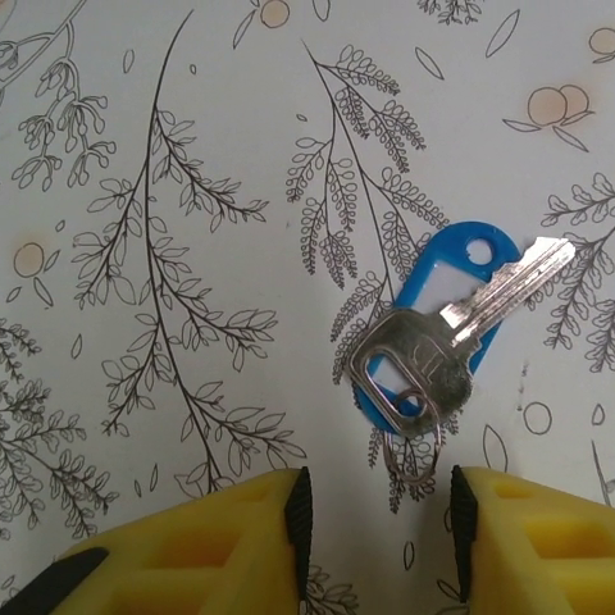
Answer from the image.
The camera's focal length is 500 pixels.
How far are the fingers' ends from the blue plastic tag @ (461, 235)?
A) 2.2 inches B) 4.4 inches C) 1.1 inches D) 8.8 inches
A) 2.2 inches
